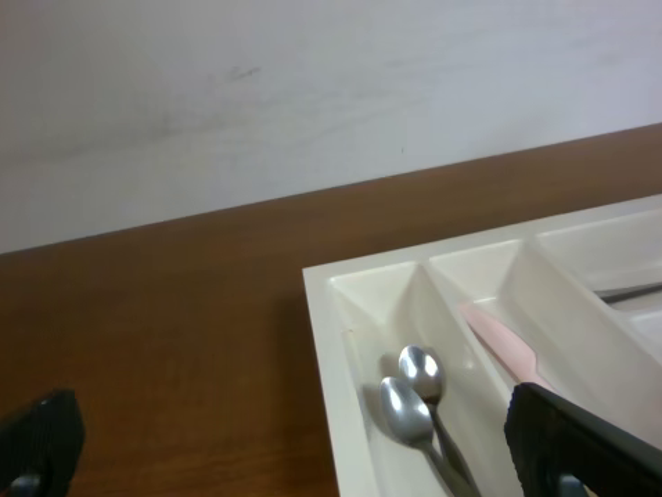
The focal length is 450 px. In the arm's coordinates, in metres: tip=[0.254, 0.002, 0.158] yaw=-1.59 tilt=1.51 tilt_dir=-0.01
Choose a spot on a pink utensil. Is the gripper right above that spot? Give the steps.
Pink utensil: pixel (497, 344)
Spot straight below the gripper: below the image
Gap right in the image ≈ 0.113 m
Gap up in the image ≈ 0.176 m
Image right, in the arm's axes = (cos(yaw), sin(yaw)) = (cos(-1.59), sin(-1.59)) = (-0.019, -1.000)
Image up, in the arm's axes = (-sin(yaw), cos(yaw)) = (1.000, -0.019)
Move = gap right × image right + gap up × image up = 0.113 × (-0.019, -1.000) + 0.176 × (1.000, -0.019) = (0.174, -0.116) m
Goal = tip + move = (0.254, 0.002) + (0.174, -0.116) = (0.428, -0.114) m
Length of the move = √(0.174² + (-0.116)²) = 0.209 m
Lined up (within 0.02 m)? 0.209 ≥ 0.02, so no
